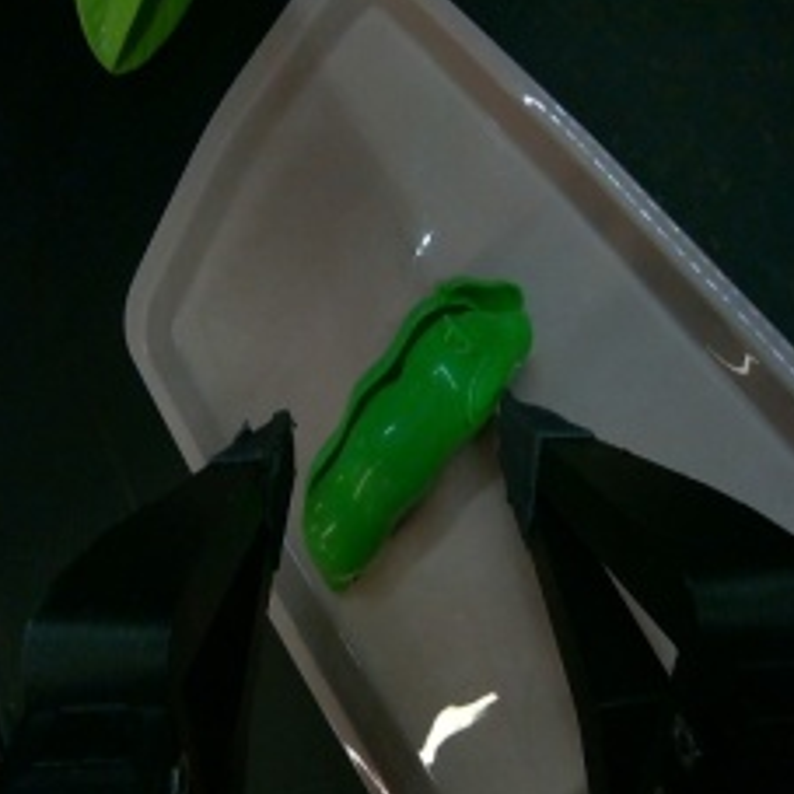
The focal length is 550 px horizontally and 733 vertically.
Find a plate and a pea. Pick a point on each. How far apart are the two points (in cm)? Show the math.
Plate: pixel (285, 131), depth ≈ 20.3 cm
Pea: pixel (417, 431), depth ≈ 14.6 cm
Offset in the image plane ≈ 9.0 cm
Depth offset = 20.3 − 14.6 = 5.7 cm
Distance = √(offset in the image plane² + depth offset²) = √(9.0² + 5.7²) = 10.7 cm
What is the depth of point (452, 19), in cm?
17.4
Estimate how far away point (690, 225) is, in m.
0.149
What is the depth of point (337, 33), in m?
0.197
